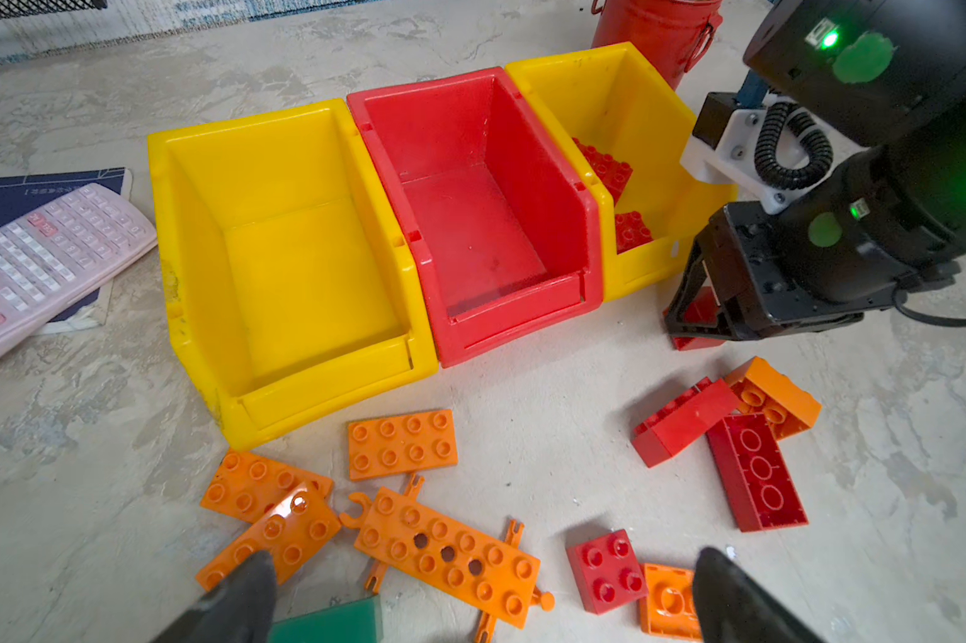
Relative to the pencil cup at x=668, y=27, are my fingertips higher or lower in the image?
Lower
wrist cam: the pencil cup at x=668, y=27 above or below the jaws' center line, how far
Up by 13.6 centimeters
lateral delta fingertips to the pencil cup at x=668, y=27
Right by 15.4 centimeters
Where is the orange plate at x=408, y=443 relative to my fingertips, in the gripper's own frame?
Left by 4.4 centimeters, down by 8.7 centimeters and forward by 13.8 centimeters
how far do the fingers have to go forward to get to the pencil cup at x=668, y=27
About 34.2 centimeters
